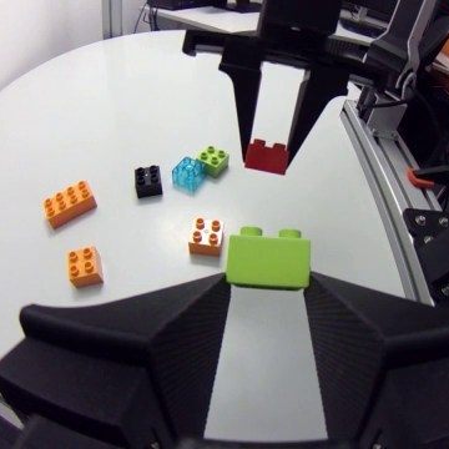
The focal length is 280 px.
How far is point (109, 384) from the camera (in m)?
0.03
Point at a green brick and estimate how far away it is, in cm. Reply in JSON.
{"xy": [268, 260], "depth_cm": 10.9}
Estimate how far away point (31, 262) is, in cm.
22.5
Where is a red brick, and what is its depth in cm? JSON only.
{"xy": [267, 155], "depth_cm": 21.0}
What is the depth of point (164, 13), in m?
1.02
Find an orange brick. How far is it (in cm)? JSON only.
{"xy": [206, 235], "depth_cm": 27.1}
